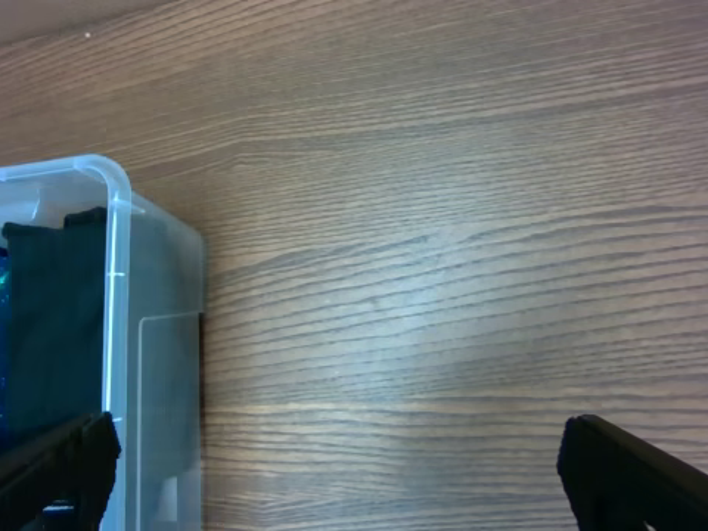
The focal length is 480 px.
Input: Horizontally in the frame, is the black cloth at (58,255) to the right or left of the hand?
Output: Left
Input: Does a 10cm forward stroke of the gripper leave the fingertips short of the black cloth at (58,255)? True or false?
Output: True
